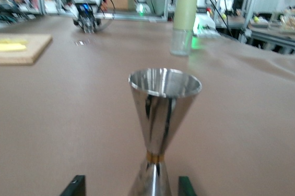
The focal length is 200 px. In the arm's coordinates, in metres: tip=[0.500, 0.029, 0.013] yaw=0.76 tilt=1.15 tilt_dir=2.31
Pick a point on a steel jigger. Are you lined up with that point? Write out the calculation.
Steel jigger: pixel (161, 135)
Going straight down, the gripper lands at: (132, 183)
Gap right in the image ≈ 0.019 m
Gap up in the image ≈ 0.000 m
Image right, in the arm's axes = (cos(yaw), sin(yaw)) = (cos(0.76), sin(0.76)) = (0.725, 0.689)
Image up, in the arm's axes = (-sin(yaw), cos(yaw)) = (-0.689, 0.725)
Move = gap right * image right + gap up * image up = 0.019 * (0.725, 0.689) + 0.000 * (-0.689, 0.725) = (0.014, 0.013) m
Target = tip + move = (0.500, 0.029) + (0.014, 0.013) = (0.514, 0.042) m
Distance to move = sqrt(0.014^2 + 0.013^2) = 0.019 m
Lined up (within 0.02 m)? 0.019 < 0.02, so yes
